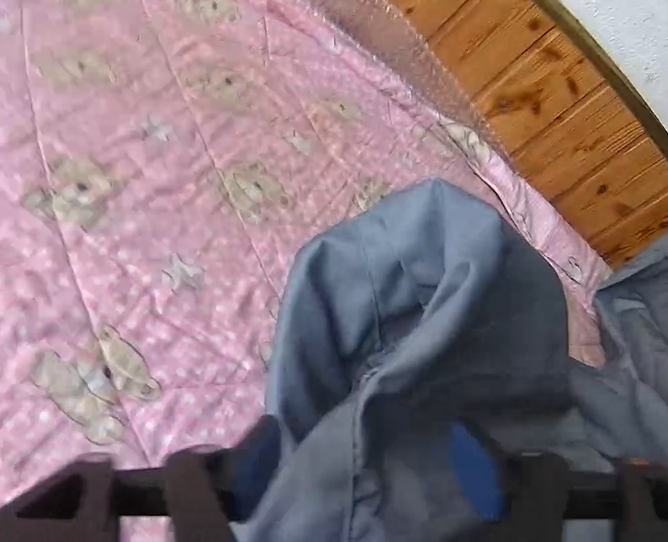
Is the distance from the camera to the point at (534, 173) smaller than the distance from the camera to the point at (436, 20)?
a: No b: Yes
a
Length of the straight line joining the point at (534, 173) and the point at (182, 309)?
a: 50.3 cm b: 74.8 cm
a
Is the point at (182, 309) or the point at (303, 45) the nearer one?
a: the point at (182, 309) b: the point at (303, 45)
a
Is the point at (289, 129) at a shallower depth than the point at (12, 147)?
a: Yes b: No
b
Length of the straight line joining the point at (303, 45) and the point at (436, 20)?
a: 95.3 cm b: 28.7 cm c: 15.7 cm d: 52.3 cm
c
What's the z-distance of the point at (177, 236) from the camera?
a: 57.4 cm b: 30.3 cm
b
